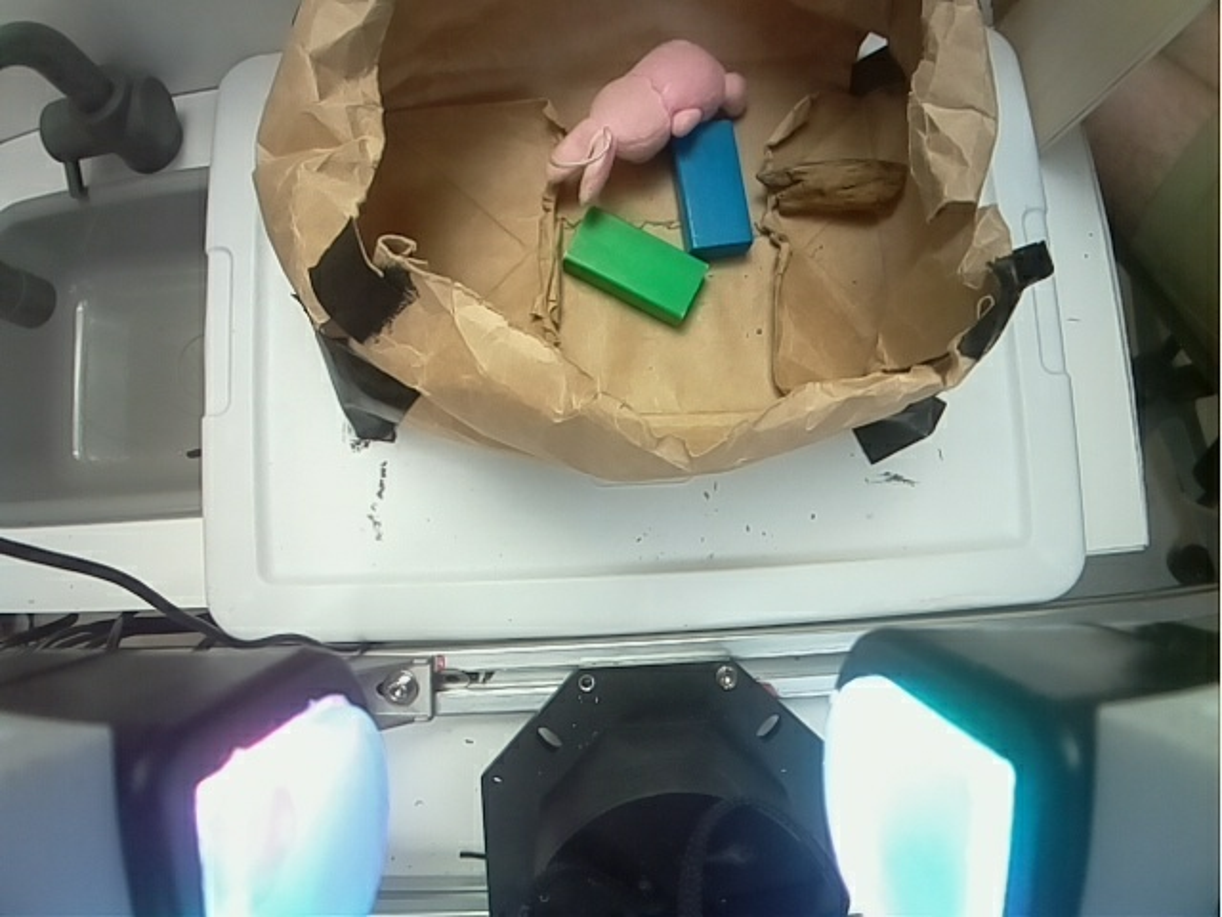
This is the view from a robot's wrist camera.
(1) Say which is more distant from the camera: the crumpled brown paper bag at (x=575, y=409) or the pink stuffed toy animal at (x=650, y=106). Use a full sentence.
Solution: Between the crumpled brown paper bag at (x=575, y=409) and the pink stuffed toy animal at (x=650, y=106), the object deeper in the scene is the pink stuffed toy animal.
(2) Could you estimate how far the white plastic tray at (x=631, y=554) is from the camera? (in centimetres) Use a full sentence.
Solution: The camera is separated from the white plastic tray at (x=631, y=554) by 28.7 centimetres.
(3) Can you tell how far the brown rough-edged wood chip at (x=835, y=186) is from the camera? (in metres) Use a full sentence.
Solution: From where the picture was taken, the brown rough-edged wood chip at (x=835, y=186) is about 0.277 metres away.
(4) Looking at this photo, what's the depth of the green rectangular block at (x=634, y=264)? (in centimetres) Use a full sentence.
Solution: In this image, the depth of the green rectangular block at (x=634, y=264) is roughly 28.4 centimetres.
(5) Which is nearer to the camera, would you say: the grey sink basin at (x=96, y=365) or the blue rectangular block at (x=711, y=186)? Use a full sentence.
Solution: Of the two, the grey sink basin at (x=96, y=365) and the blue rectangular block at (x=711, y=186), the one nearest the camera is the blue rectangular block.
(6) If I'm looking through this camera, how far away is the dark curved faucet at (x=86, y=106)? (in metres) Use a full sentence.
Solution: The dark curved faucet at (x=86, y=106) is at a depth of 0.270 metres.
